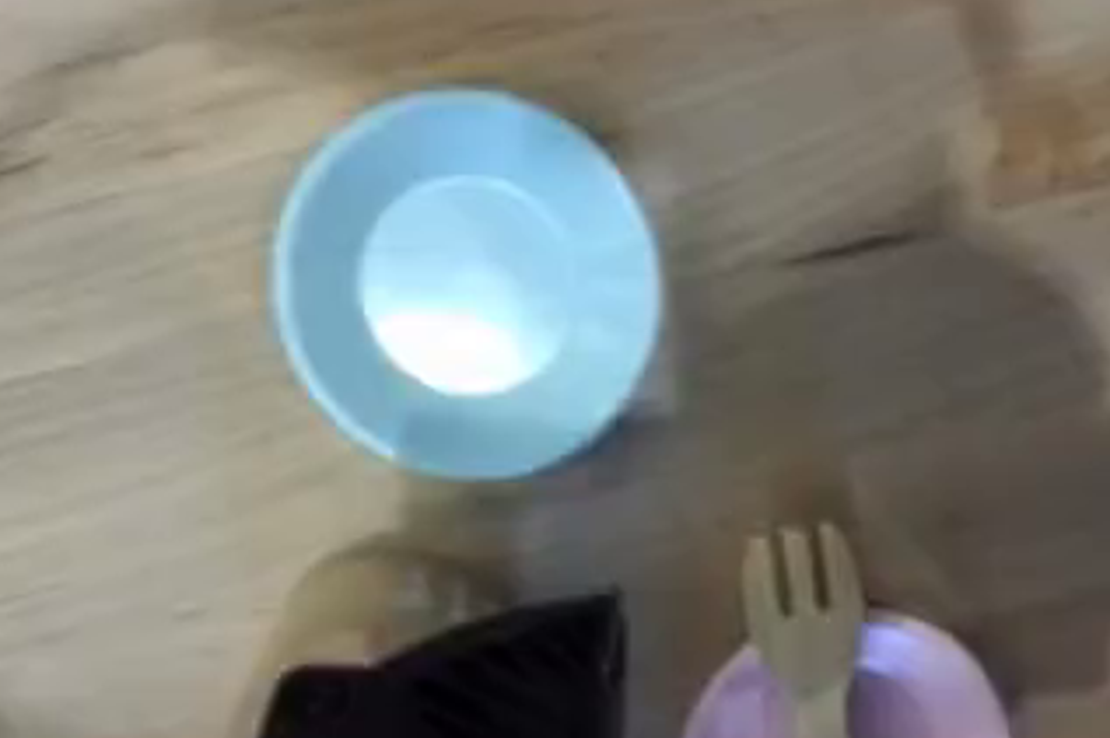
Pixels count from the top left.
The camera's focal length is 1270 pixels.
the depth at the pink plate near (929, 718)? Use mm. 298 millimeters.
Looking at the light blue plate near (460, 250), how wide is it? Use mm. 78 millimeters.
